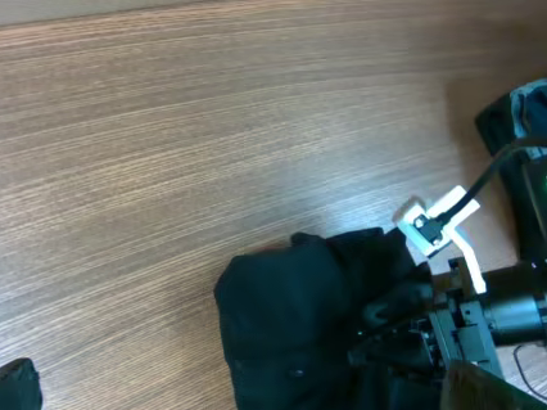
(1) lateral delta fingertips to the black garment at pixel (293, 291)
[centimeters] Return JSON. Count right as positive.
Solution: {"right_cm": 4.0}
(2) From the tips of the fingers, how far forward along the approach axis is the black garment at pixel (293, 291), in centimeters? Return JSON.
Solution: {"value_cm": 21.3}
